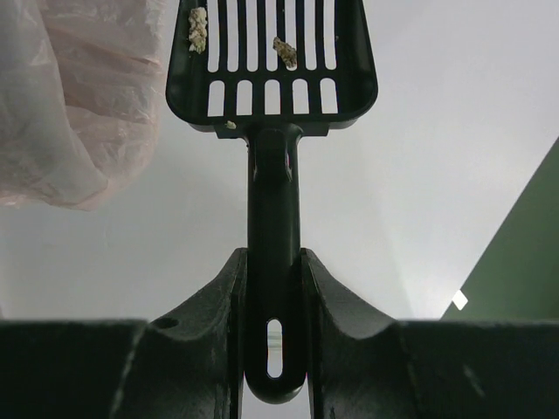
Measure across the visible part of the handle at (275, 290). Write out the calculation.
Actual size ~ 10.7 cm
Endpoints: (275, 127), (275, 402)
Size in the image = 402 - 127 = 275 px
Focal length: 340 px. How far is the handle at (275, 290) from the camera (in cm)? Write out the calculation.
Distance = focal length * actual size / size in the image = 340 * 10.7 / 275 = 13.2 cm
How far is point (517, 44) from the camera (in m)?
0.486
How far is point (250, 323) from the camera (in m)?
0.123
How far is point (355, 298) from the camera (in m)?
0.090
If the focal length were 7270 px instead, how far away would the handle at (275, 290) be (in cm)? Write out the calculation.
Distance = focal length * actual size / size in the image = 7270 * 10.7 / 275 = 282.9 cm
